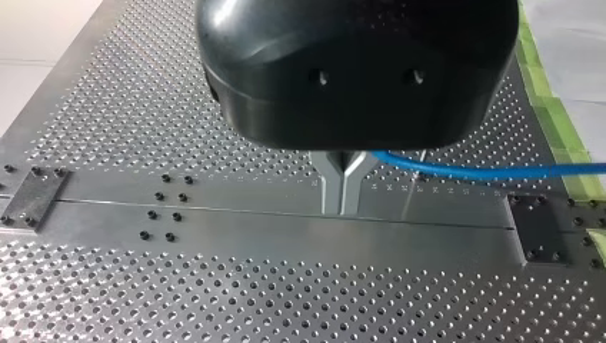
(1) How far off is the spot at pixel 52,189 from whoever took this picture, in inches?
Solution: 22.0 inches
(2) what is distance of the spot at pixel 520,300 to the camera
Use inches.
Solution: 18.7 inches
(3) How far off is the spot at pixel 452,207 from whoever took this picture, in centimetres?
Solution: 55.6 centimetres
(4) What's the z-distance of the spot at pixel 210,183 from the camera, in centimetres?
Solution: 57.5 centimetres
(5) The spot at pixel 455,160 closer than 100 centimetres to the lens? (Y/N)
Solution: Y
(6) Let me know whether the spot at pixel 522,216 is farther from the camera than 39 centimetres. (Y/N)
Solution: Y
